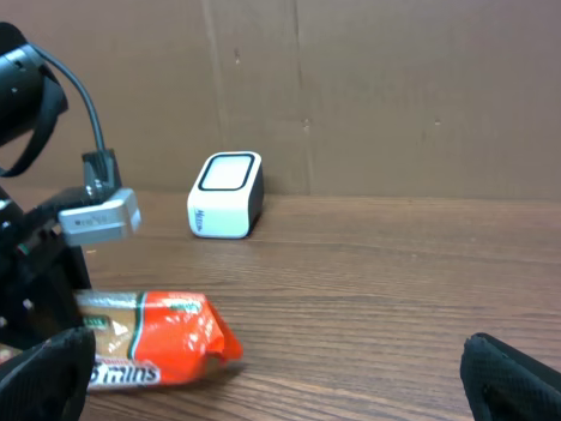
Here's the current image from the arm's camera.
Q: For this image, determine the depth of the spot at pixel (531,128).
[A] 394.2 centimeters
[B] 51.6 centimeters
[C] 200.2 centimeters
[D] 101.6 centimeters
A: B
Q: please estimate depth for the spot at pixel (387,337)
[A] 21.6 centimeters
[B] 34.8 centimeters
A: B
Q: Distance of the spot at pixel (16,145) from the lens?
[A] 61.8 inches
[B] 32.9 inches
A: B
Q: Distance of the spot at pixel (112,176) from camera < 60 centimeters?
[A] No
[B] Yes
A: B
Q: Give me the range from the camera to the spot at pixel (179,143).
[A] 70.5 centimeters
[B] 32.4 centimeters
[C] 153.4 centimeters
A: A
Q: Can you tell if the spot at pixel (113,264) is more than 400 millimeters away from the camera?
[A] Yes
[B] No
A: A
